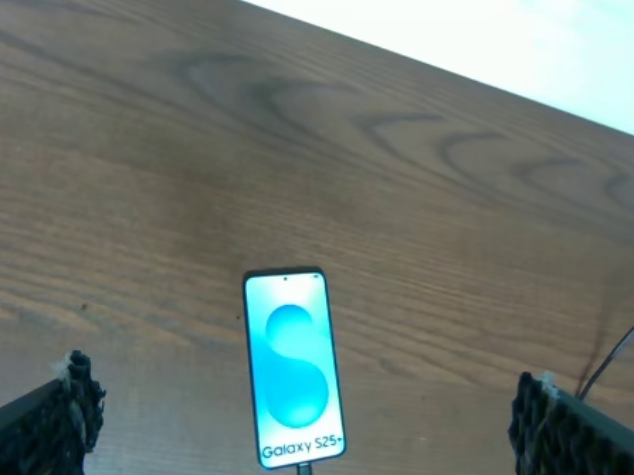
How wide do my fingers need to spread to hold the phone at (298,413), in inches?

2.9 inches

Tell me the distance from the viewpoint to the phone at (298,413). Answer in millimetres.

383 millimetres

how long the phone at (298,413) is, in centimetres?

16.2 centimetres

